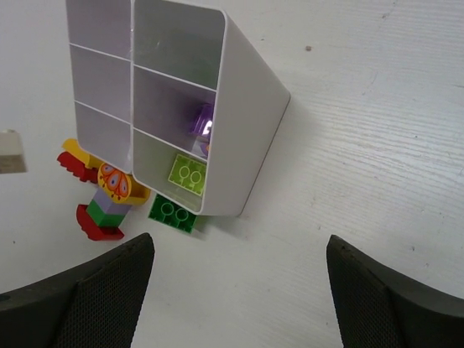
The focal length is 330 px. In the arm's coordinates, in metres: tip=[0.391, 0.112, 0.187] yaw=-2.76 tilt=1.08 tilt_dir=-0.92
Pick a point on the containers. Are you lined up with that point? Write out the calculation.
Containers: at (244, 126)
Going straight down, the gripper lands at: (329, 245)
Offset right in the image: about -0.055 m
Offset up in the image: about 0.101 m
Image right, in the arm's axes = (cos(yaw), sin(yaw)) = (cos(-2.76), sin(-2.76)) = (-0.928, -0.372)
Image up, in the arm's axes = (-sin(yaw), cos(yaw)) = (0.372, -0.928)
Move = offset right * image right + offset up * image up = -0.055 * (-0.928, -0.372) + 0.101 * (0.372, -0.928) = (0.089, -0.073) m
Target = tip + move = (0.391, 0.112) + (0.089, -0.073) = (0.480, 0.039) m
Distance to move = sqrt(0.089^2 + (-0.073)^2) = 0.115 m
Lined up (within 0.02 m)? 0.115 >= 0.02, so no
